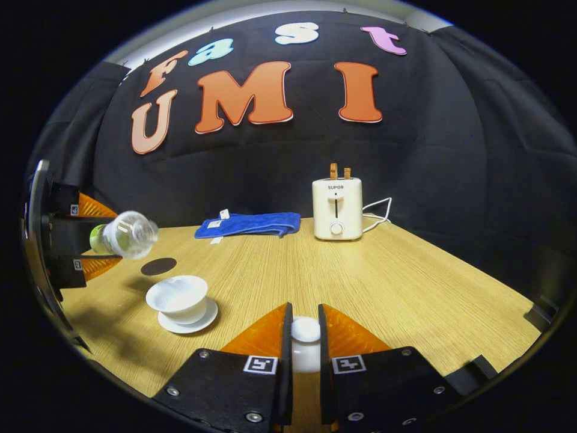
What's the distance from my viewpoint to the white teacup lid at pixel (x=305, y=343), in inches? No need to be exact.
About 3 inches.
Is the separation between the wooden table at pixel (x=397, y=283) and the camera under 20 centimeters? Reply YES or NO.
NO.
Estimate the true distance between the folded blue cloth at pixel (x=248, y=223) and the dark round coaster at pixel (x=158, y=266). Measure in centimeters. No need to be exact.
About 35 centimeters.
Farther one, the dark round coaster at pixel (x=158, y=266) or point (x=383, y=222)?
Point (x=383, y=222).
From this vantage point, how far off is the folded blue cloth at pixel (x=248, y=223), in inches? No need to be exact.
About 26 inches.
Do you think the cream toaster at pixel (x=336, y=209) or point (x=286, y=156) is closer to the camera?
The cream toaster at pixel (x=336, y=209).
